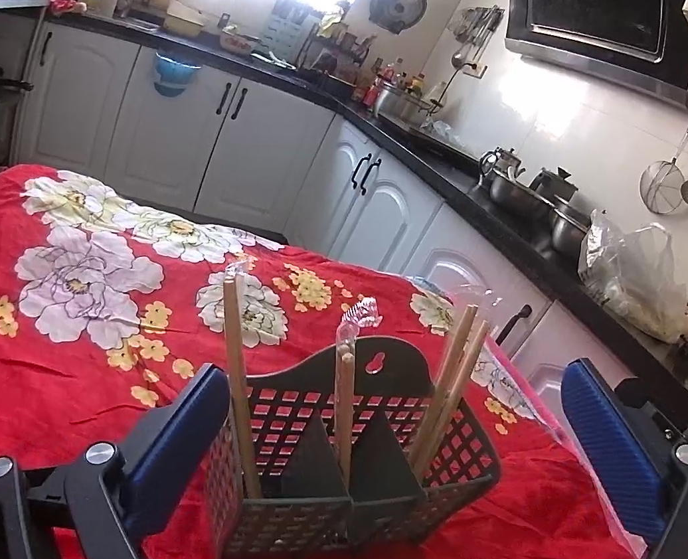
How far is point (x=303, y=334) away from point (x=393, y=478) (meters)?
Answer:
approx. 0.242 m
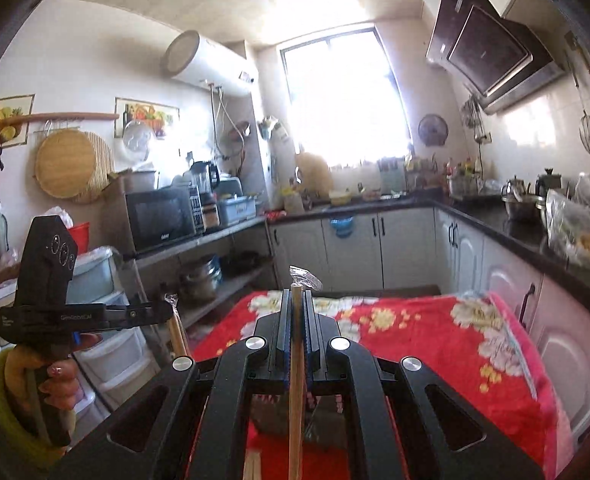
How far is point (x=266, y=379) away from point (x=126, y=137) (meters)?
Answer:
approx. 1.543 m
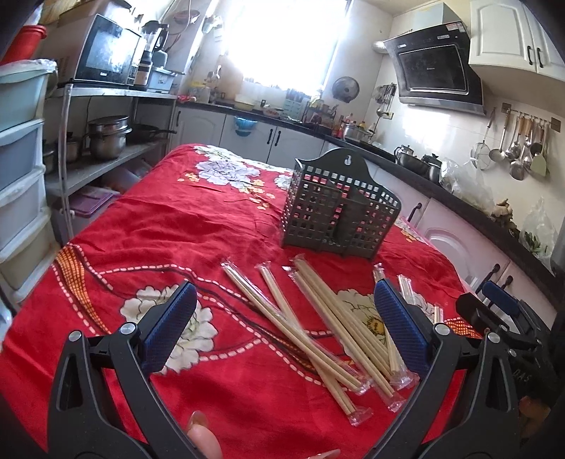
How far is point (x=178, y=342) away from point (x=303, y=120) (meters)?
Answer:
approx. 2.203 m
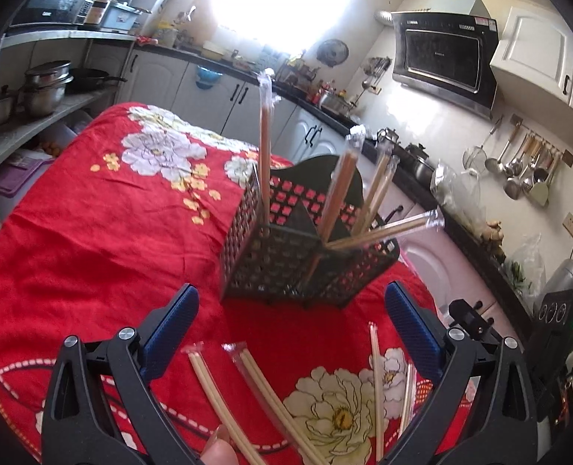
How far is point (x=297, y=361) away from point (x=131, y=84) (meters)?
Answer:
approx. 1.686 m
